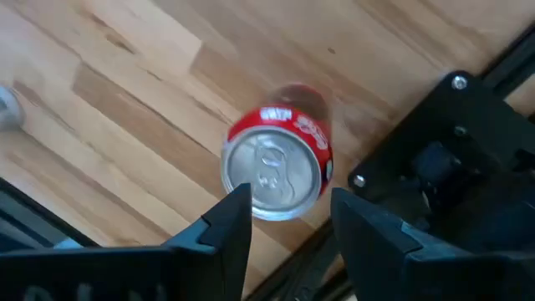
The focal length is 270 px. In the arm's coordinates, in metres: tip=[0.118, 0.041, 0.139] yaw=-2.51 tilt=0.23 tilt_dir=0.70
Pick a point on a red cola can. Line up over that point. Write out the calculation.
Red cola can: pixel (276, 163)
Spot straight below the gripper: (307, 165)
Gap right in the picture ~ -0.016 m
Gap up in the picture ~ 0.000 m
Picture right, in the arm's axes = (cos(yaw), sin(yaw)) = (cos(-2.51), sin(-2.51)) = (-0.807, -0.590)
Picture up, in the arm's axes = (-sin(yaw), cos(yaw)) = (0.590, -0.807)
Move = gap right * picture right + gap up * picture up = -0.016 * (-0.807, -0.590) + 0.000 * (0.590, -0.807) = (0.013, 0.009) m
Goal = tip + move = (0.118, 0.041) + (0.013, 0.009) = (0.131, 0.050) m
Distance to move = sqrt(0.013**2 + 0.009**2) = 0.016 m
Lined up to begin with (within 0.02 m)? 0.016 < 0.02, so yes
